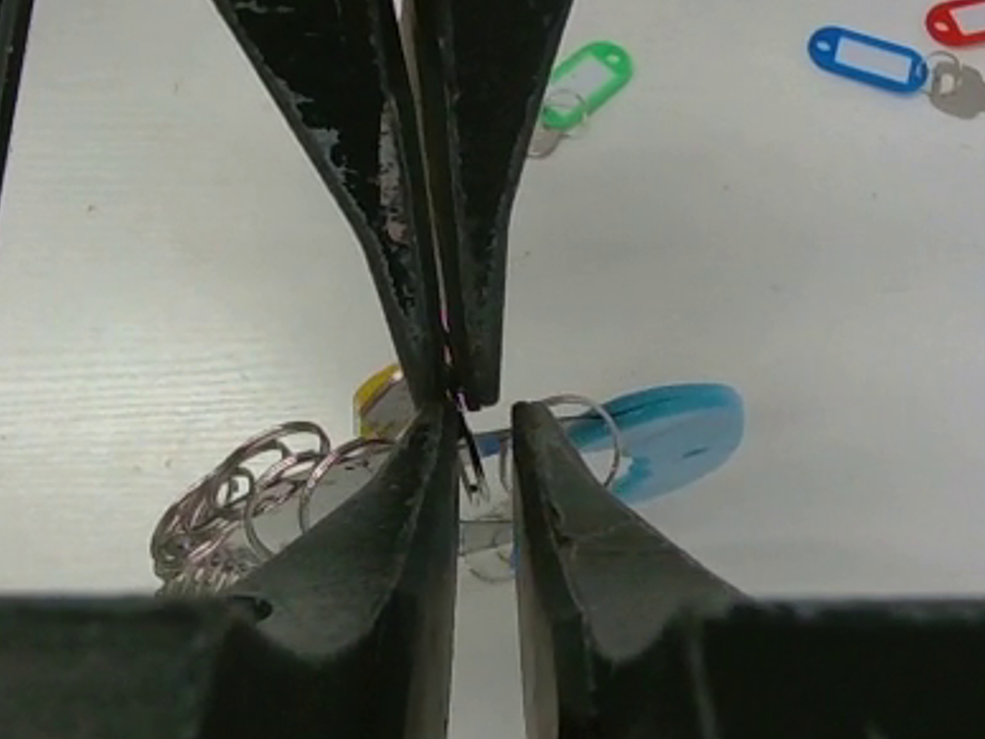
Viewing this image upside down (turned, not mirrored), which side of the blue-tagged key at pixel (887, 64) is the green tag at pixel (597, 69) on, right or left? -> right
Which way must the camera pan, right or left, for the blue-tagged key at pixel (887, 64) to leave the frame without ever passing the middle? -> left
